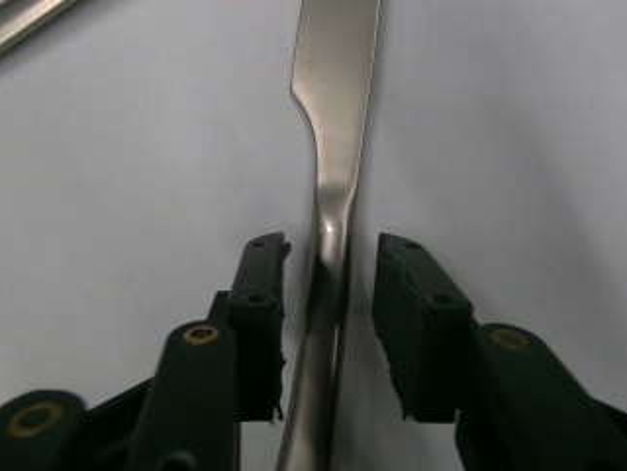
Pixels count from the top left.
depth from camera for the knife at (x=334, y=97)
Give it in centimetres.
12.6 centimeters

is point (x=290, y=55) closer than 7 centimeters to the camera
nope

Range to point (x=283, y=124)? Give it in centimetres.
12.6 centimeters

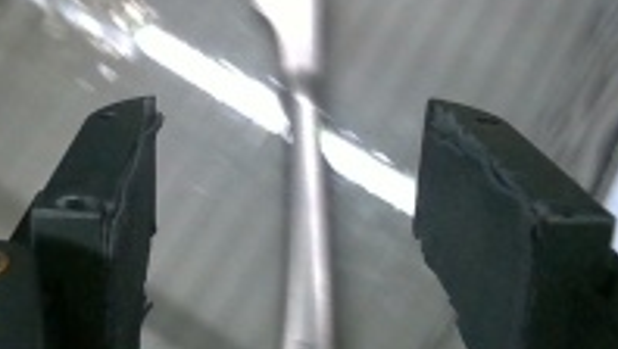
depth from camera for point (x=276, y=244)
Give it in centimetres.
19.8 centimeters

is point (x=407, y=48) closer than 10 centimeters to the camera
nope

Range to point (x=544, y=135)? Give it in centimetres.
20.8 centimeters

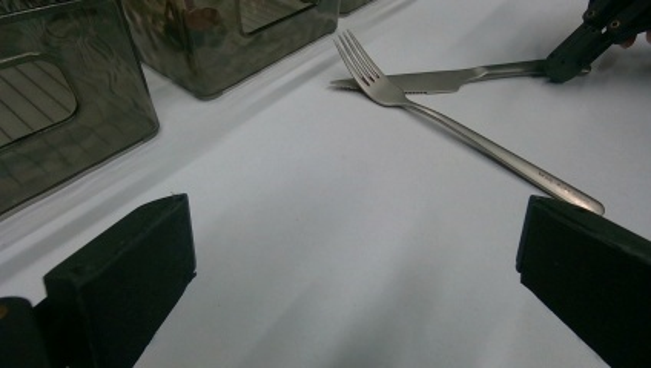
depth from camera for the fork at (x=462, y=129)
Give it in centimetres.
21.7 centimeters

is point (x=360, y=284) closer than 30 centimeters to the camera
yep

Range to point (x=211, y=25)? Give it in centimetres.
18.7 centimeters

